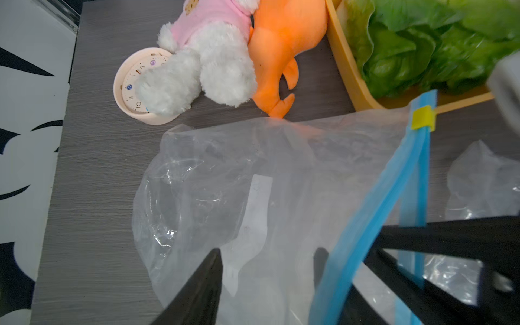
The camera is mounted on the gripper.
Distance from the fingertips to the yellow tray at (363, 102): 22.8 centimeters.
